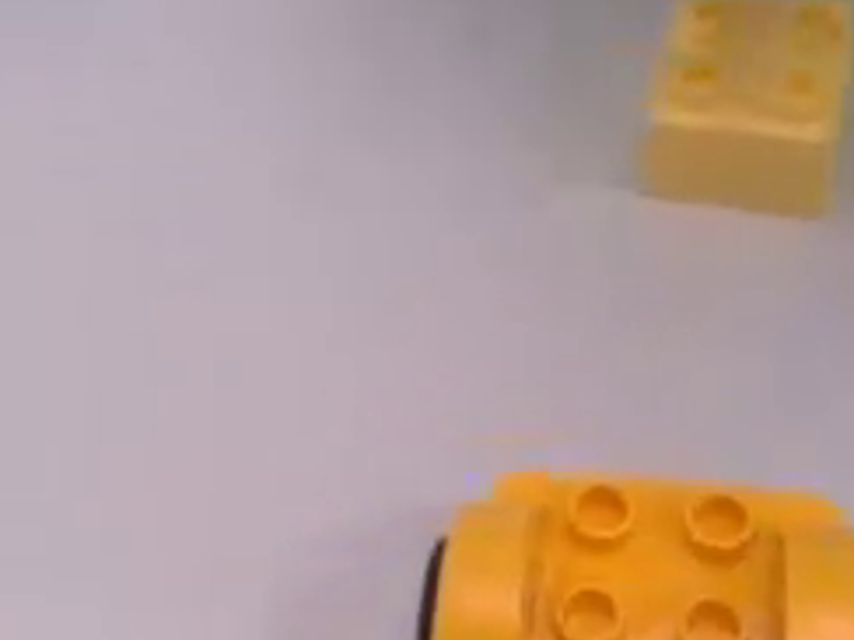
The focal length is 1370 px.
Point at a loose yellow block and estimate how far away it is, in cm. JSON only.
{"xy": [743, 131], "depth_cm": 22.8}
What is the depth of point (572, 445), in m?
0.222
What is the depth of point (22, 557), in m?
0.227
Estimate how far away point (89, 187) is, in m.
0.272
